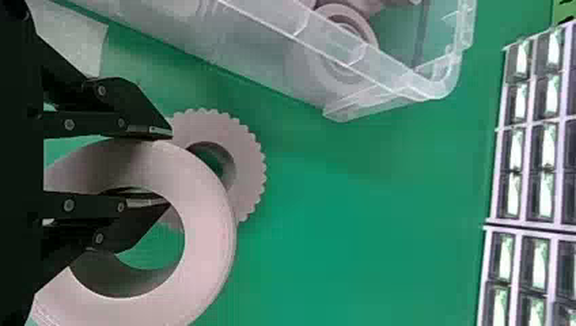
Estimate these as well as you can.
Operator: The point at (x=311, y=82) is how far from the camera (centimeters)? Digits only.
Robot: 28.3
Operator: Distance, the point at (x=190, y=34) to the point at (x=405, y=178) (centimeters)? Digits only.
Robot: 32.2
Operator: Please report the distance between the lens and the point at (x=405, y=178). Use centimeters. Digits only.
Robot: 41.0
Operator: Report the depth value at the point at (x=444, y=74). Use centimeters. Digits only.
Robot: 25.1
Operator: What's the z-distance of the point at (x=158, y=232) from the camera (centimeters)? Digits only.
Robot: 27.3
